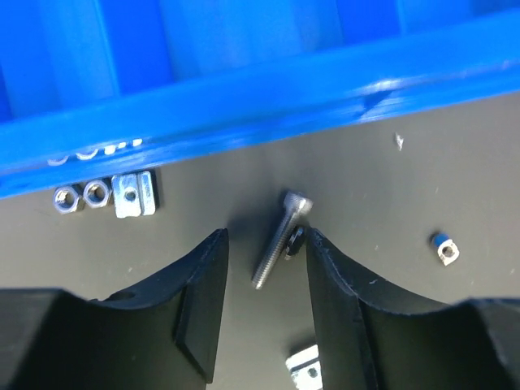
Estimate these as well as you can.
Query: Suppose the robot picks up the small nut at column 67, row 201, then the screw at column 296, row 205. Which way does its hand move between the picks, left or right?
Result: right
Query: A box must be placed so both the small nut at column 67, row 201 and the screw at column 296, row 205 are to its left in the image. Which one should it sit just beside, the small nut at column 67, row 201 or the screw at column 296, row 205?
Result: the screw
